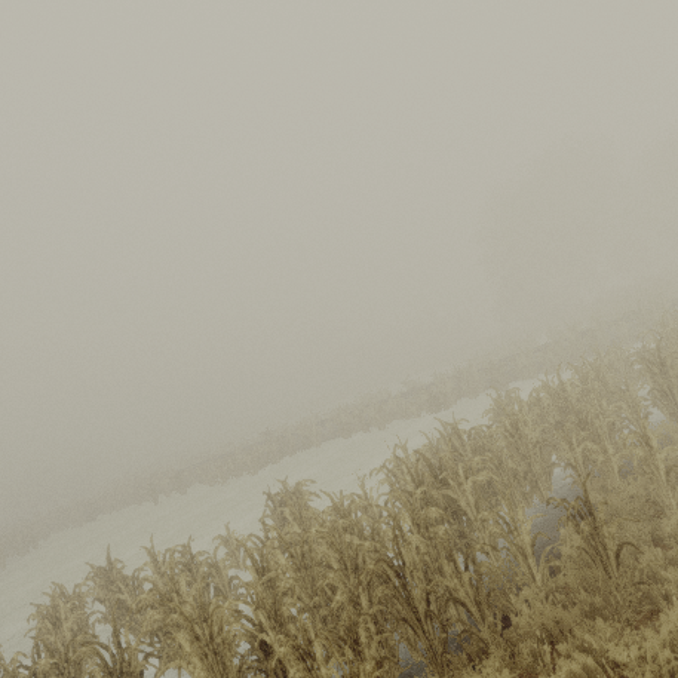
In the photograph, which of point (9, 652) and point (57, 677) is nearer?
point (57, 677)

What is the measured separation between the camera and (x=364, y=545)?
18.4 feet

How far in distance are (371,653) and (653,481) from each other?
464 centimetres

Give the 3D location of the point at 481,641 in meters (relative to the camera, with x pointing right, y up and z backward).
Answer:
(1.60, -3.40, -5.07)

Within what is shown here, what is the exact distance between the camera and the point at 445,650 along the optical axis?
505 centimetres

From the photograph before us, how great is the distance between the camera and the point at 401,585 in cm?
518

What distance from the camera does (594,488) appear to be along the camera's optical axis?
24.4 ft

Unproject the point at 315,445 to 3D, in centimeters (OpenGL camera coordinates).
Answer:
(-137, -637, -2737)

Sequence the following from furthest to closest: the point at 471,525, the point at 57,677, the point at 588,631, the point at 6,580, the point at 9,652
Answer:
the point at 6,580 > the point at 9,652 > the point at 471,525 > the point at 57,677 > the point at 588,631

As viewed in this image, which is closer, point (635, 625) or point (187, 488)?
point (635, 625)

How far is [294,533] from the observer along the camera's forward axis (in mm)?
7842

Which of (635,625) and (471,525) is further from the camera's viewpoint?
(471,525)

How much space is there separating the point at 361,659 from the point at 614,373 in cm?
1236

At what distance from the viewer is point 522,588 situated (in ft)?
18.0

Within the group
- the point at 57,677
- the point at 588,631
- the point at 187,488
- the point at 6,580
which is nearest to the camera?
the point at 588,631

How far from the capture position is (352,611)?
5.24m
